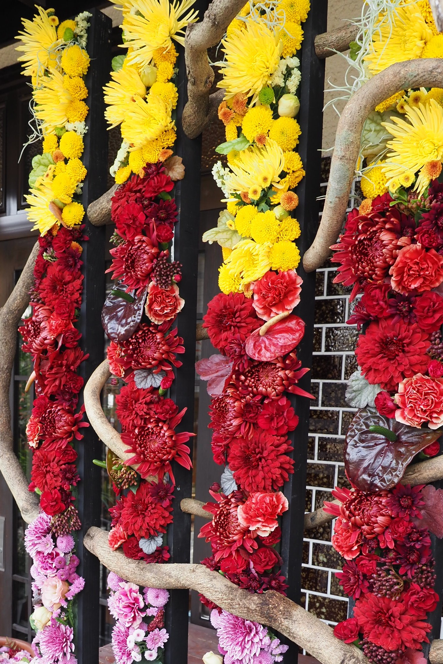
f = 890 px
Quick question, how long is the red chrysanthemum located at column 390, row 623?
~0.10 meters
The pink carnation located at column 262, row 512 — how wide is it in reality?
~0.07 meters
